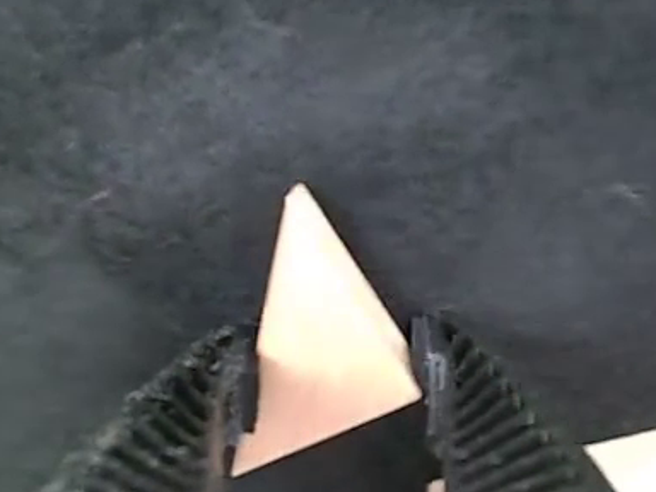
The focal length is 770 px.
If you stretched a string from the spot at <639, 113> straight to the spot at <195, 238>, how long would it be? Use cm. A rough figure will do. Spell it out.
Six centimetres

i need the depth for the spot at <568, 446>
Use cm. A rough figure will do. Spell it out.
Ten centimetres

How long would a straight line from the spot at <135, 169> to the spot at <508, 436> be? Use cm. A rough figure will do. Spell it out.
Six centimetres

